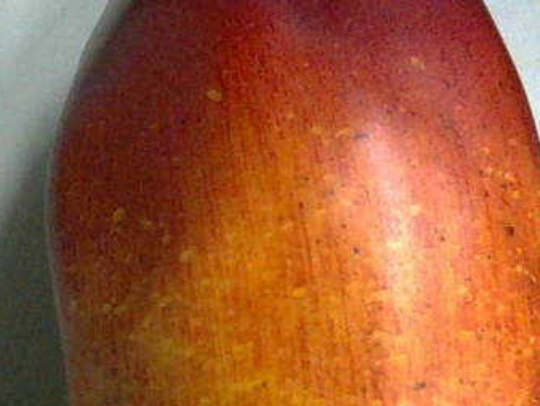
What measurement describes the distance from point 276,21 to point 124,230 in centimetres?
2.5

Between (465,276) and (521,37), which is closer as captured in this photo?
(465,276)

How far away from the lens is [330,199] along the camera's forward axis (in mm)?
58

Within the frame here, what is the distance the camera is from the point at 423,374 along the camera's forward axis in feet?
0.19

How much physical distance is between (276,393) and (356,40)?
0.03 meters

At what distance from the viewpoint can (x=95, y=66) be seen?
72mm

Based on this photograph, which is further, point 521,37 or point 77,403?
point 521,37

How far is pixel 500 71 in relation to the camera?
2.74 inches

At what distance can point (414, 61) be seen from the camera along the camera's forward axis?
2.56 inches

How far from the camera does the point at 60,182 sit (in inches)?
2.68

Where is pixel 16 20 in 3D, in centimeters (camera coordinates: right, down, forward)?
(-4.8, -3.4, 12.3)

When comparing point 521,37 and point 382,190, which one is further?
point 521,37

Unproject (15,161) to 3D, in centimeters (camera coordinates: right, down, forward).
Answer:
(-4.5, -0.7, 11.3)

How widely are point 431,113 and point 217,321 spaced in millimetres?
28

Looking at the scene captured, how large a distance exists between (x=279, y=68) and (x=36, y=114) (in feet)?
0.23

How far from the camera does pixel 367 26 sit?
2.58 inches

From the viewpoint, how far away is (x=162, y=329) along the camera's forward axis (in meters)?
0.06

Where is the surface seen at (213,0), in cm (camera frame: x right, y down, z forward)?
(-0.6, -2.0, 6.7)

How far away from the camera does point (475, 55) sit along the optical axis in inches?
2.69

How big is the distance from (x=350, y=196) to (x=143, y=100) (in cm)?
2.3

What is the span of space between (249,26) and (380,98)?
0.01 meters
